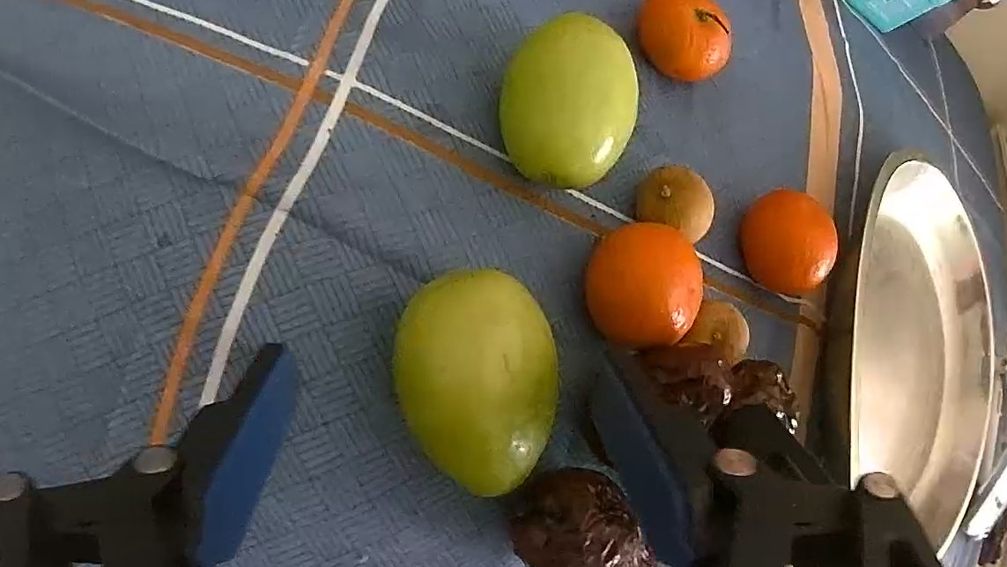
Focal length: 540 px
If the robot shifts sideways to the camera's left, does it go away from or toward the steel plate at (892, 365)? Answer: away from
In top-left-origin pixel coordinates, would checking whether the y of the dark wrinkled fruit at (573, 528) exceeds the y of the green fruit at (476, 353) return true? Answer: yes
